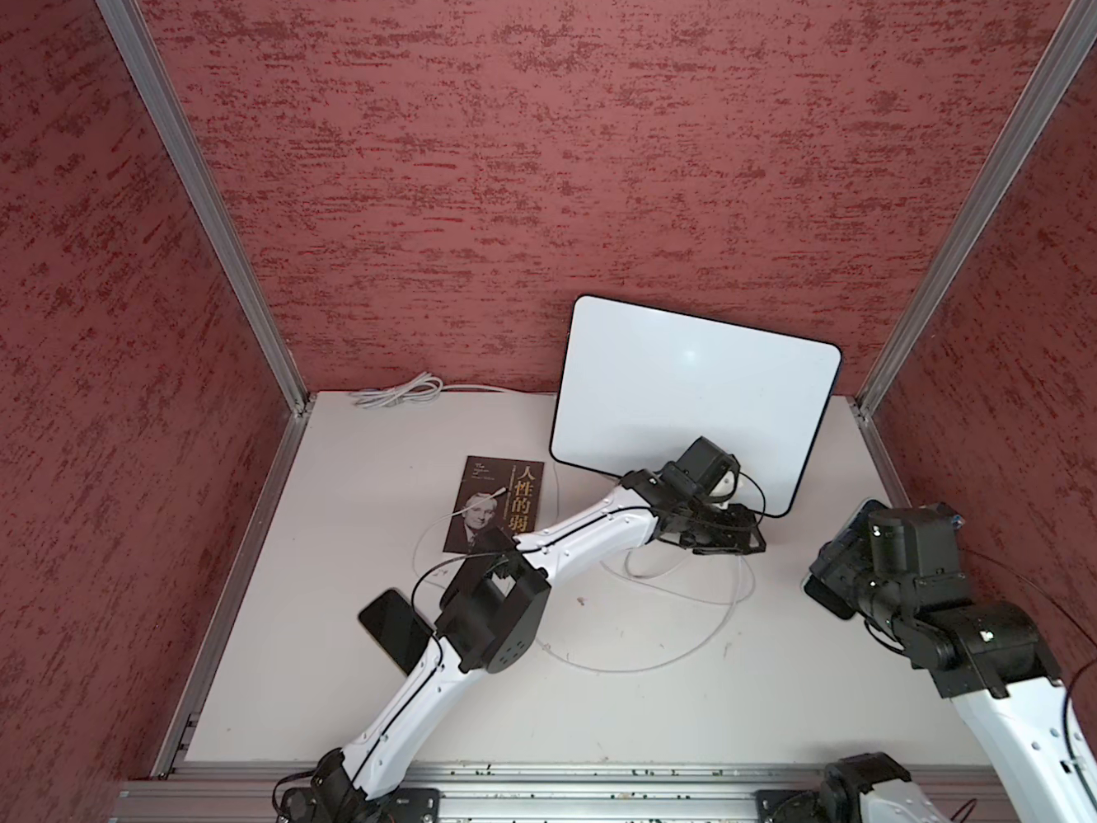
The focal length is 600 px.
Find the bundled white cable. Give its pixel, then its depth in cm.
(420, 387), 122.4 cm
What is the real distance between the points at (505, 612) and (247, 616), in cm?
56.0
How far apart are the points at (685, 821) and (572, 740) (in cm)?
17.2
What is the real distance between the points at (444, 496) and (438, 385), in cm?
27.0
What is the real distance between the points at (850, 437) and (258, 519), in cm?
115.3
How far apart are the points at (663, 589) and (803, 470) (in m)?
0.294
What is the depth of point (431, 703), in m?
0.620
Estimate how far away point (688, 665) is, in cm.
88.1
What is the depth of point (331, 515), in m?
1.049
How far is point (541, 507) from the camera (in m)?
1.060
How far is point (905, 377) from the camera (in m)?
1.165
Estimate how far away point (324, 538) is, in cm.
102.1
